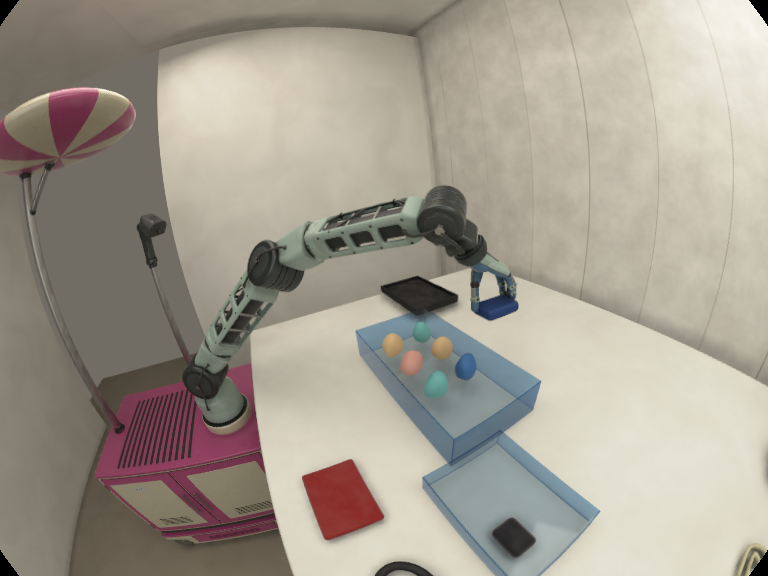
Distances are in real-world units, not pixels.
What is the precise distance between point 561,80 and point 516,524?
1412mm

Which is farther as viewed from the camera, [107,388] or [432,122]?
[107,388]

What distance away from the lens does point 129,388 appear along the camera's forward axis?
1.787 m

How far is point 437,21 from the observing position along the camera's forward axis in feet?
3.826

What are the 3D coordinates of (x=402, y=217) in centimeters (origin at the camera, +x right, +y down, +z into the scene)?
(3.0, -11.4, 44.4)

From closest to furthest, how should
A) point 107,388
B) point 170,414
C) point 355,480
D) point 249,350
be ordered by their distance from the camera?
point 355,480
point 170,414
point 249,350
point 107,388

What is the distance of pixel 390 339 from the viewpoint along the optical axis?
0.730 m

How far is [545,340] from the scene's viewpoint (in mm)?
771

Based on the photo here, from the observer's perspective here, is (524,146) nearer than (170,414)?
No

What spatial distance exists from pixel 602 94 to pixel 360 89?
128.6cm

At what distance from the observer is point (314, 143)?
1.373 metres

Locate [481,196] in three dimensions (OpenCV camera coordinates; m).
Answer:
(0.545, -0.511, 1.445)

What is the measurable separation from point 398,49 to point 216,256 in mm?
1707

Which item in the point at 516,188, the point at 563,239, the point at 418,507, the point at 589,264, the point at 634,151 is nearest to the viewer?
the point at 418,507

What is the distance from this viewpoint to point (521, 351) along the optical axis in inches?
29.34

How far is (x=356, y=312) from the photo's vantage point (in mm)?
1119

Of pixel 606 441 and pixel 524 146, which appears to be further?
pixel 524 146

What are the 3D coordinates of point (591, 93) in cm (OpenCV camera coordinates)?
(79.8, -74.8, 67.9)

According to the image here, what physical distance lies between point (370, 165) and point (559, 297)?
1.241 meters

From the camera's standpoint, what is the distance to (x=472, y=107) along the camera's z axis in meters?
1.264

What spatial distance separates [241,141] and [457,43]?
4.367 feet

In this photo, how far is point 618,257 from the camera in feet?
2.695

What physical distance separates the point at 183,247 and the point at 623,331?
1998mm
